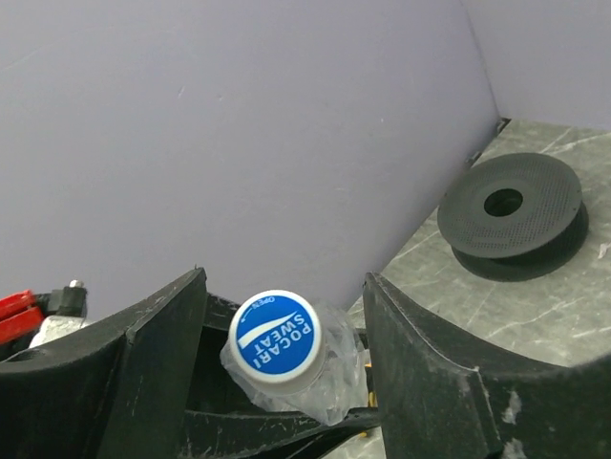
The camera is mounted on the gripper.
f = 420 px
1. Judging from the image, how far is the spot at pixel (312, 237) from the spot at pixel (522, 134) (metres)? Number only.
0.442
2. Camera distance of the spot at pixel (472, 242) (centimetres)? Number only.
60.8
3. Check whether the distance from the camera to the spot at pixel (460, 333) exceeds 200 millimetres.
No
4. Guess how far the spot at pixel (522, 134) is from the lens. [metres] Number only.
0.770
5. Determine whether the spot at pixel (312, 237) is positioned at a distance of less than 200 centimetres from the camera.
Yes
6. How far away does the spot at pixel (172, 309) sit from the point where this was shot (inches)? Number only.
4.3
